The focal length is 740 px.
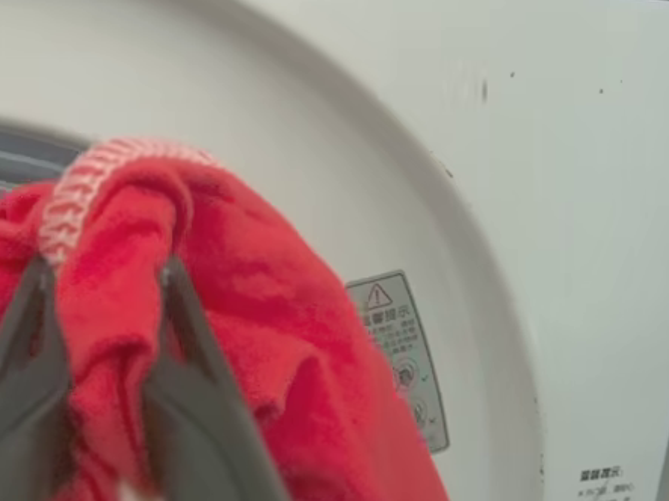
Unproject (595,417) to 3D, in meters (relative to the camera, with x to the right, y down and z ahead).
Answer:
(0.096, 0.062, 0.332)

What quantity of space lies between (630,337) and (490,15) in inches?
5.55

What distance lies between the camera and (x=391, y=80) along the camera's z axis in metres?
0.247

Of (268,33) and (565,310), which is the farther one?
(565,310)

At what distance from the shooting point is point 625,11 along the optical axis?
0.932ft

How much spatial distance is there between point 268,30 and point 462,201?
92 millimetres

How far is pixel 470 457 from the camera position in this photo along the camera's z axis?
0.333 m

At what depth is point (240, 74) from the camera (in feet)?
0.766

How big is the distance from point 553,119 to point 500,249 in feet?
0.158

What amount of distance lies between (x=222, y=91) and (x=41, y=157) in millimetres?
62

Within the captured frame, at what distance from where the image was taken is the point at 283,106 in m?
0.244

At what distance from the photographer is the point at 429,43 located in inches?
9.88

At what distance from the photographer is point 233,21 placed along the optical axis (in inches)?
8.75

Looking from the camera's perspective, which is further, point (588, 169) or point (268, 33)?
point (588, 169)

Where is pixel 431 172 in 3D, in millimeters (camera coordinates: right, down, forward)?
(31, -26, 266)

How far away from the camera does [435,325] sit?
0.305 metres

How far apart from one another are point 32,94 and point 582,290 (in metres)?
0.211

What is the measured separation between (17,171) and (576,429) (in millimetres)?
235

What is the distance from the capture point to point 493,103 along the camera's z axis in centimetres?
26.8

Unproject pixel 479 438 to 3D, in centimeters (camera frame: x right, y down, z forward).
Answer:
(5.4, 7.3, 33.1)
